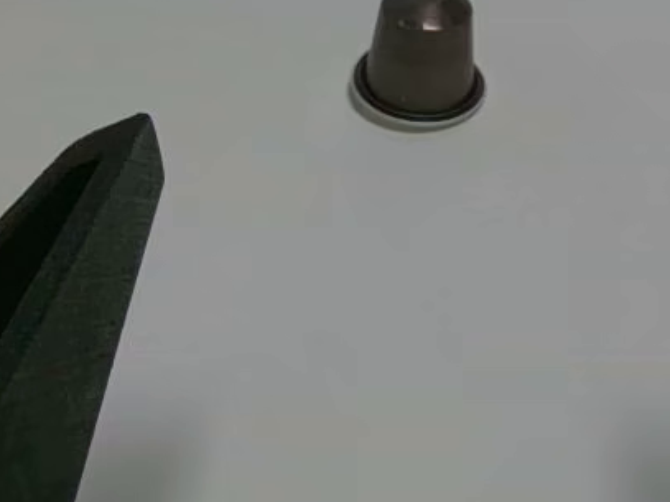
Estimate depth: the surface at column 45, row 224. Roughly is fine. Don't use digits.
Answer:
Ten centimetres.
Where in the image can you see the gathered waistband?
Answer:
No gathered waistband in view.
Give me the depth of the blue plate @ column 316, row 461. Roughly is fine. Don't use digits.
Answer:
Blue plate not visible.
Distance of the surface at column 636, row 436 from the lens? Roughly is fine. Don't use digits.
Answer:
Twenty-one centimetres.
